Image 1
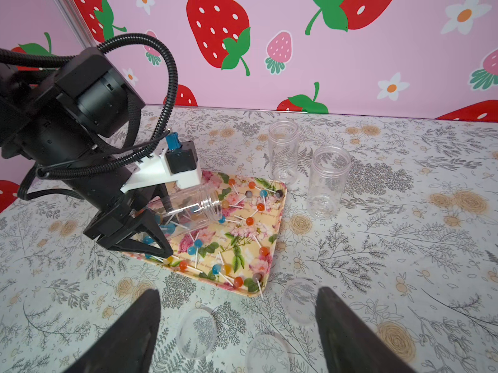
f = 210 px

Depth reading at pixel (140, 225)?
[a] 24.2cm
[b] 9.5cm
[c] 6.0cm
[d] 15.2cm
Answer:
[a]
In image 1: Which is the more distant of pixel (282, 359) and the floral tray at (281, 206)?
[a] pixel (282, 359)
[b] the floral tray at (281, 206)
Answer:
[b]
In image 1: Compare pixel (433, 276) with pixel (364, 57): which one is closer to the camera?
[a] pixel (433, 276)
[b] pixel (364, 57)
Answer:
[a]
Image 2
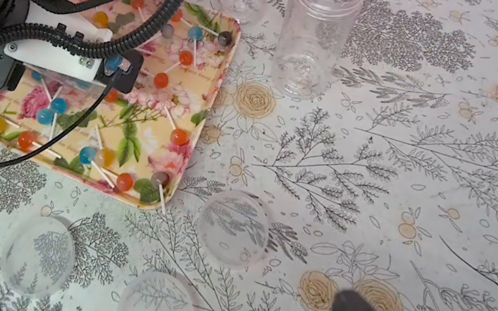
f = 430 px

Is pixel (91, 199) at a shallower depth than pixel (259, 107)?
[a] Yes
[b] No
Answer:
[a]
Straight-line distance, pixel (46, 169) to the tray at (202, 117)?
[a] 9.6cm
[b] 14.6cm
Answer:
[b]
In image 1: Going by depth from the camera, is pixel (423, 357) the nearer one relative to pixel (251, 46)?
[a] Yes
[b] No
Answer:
[a]
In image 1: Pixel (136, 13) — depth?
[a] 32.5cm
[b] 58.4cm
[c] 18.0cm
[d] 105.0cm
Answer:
[b]
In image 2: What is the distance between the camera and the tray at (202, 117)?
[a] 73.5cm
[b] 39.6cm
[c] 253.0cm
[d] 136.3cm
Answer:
[b]
